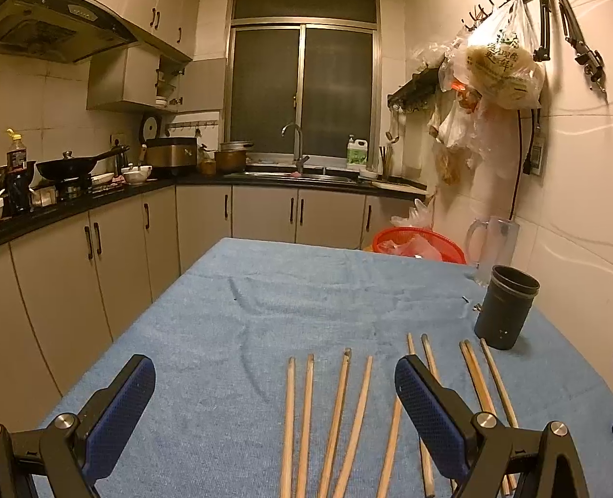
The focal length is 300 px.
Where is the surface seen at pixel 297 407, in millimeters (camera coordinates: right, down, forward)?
(-6, 138, 232)

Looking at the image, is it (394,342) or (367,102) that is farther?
(367,102)

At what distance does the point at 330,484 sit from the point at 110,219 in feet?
3.972

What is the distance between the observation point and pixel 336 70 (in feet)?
6.320

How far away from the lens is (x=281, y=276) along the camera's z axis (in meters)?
0.504

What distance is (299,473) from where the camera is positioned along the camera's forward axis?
0.165 meters

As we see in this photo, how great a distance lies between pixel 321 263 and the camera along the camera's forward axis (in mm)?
587

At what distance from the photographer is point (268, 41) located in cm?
185.3

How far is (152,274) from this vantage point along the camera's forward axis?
4.606 feet

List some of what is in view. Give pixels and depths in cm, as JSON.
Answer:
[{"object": "blue-clothed table", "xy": [206, 337], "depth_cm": 31.5}]

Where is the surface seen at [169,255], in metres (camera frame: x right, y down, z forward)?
(-0.795, 0.032, 1.593)

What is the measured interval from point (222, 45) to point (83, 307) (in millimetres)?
2003

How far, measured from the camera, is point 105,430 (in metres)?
0.056

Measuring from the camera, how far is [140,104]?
56.73 inches

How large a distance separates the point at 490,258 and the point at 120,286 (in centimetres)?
134.4

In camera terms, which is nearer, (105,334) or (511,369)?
(511,369)

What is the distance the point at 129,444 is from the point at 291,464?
12.7 cm

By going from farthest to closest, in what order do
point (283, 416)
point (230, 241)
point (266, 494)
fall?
point (230, 241), point (283, 416), point (266, 494)
